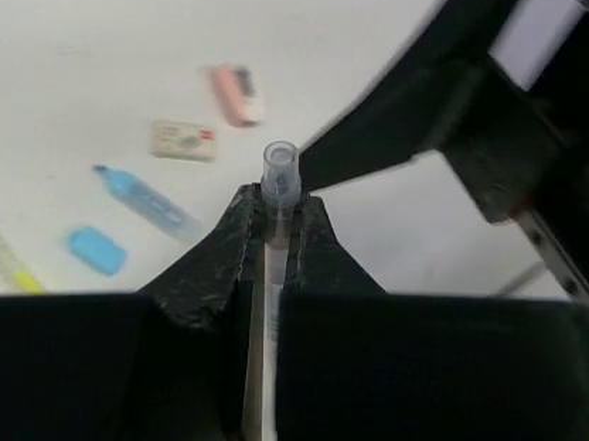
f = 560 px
est. length of the cap seen at [282, 185] - 1.7 cm
